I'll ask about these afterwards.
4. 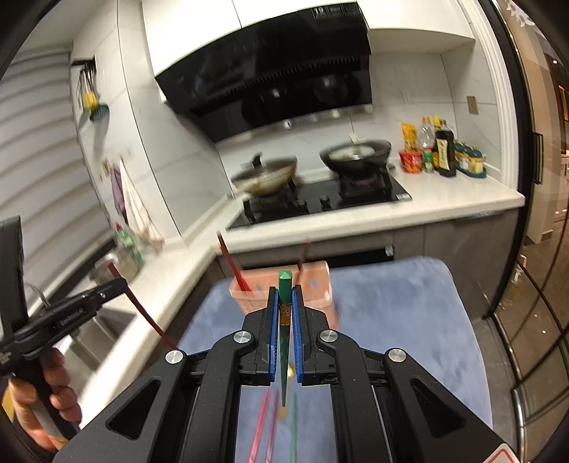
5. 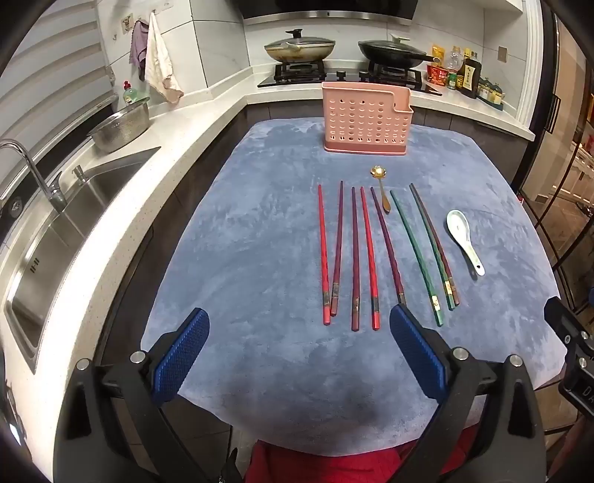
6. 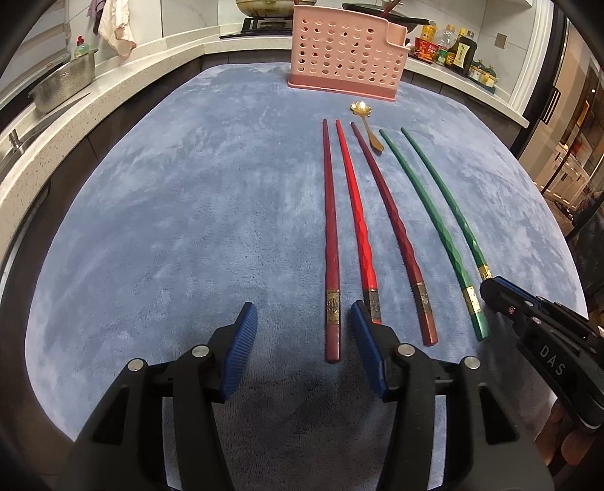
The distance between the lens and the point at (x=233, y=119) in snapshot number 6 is 0.237 meters.
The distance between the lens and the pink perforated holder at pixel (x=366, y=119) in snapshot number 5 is 0.392 meters.
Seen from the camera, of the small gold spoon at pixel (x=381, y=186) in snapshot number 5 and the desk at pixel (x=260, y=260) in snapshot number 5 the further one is the small gold spoon.
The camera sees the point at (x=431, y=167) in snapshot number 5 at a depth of 0.414 meters.
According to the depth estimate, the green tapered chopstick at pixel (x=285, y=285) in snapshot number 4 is 0.113 meters from the camera.
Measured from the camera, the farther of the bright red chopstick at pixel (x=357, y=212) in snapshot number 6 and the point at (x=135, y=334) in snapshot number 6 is the bright red chopstick at pixel (x=357, y=212) in snapshot number 6.
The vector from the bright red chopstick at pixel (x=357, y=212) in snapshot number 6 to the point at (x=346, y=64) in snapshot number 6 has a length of 0.275 meters.
